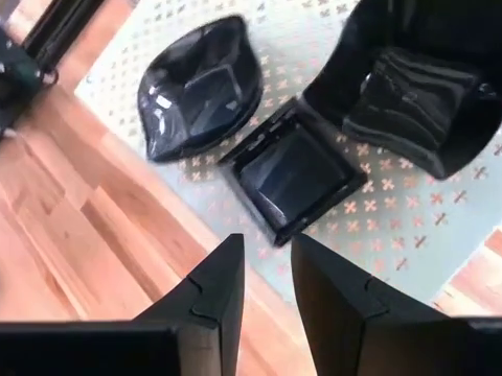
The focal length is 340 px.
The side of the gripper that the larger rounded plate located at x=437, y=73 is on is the right.
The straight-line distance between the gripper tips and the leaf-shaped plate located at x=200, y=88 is 0.148 meters.
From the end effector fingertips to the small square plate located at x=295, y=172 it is 0.099 meters.
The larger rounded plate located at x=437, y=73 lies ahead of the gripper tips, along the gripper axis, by 0.103 meters.
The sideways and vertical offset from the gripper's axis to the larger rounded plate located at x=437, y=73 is 0.101 meters to the right and 0.050 meters up.
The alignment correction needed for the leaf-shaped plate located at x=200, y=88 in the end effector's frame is 0.036 meters to the left and 0.039 meters up.
